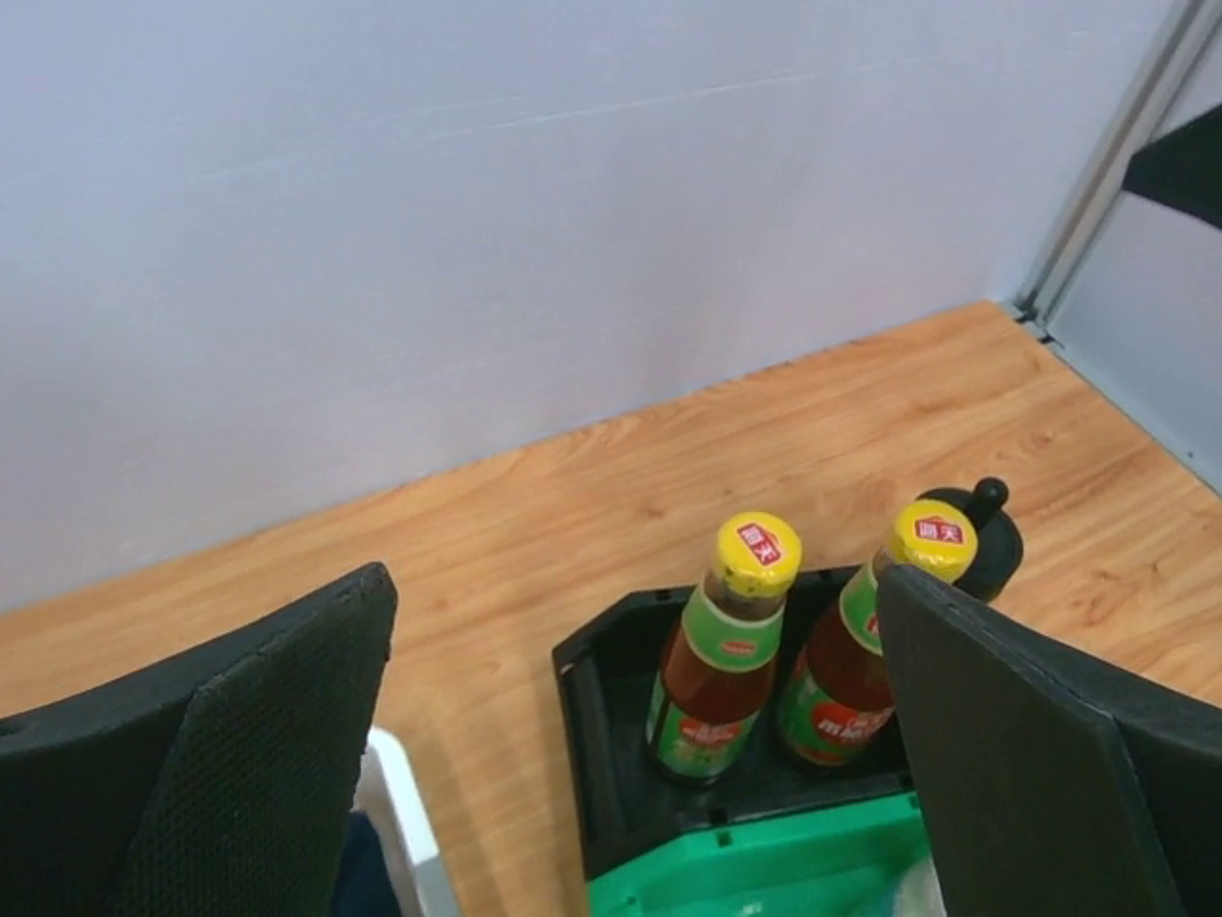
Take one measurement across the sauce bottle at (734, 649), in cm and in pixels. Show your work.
Physical size ≈ 4.4 cm
Edge pixels: (672, 632), (774, 660)
Apparent size = √((774 − 672)² + (660 − 632)²) = 106 px
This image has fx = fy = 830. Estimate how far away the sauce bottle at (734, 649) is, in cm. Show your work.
Distance = focal length × physical size ÷ apparent size = 830 × 4.4 ÷ 106 = 34.5 cm
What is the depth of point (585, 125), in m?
0.426
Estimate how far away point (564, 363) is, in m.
0.545
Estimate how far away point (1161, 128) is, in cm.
63.7
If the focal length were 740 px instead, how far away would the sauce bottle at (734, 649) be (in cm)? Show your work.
Distance = focal length × physical size ÷ apparent size = 740 × 4.4 ÷ 106 = 30.7 cm
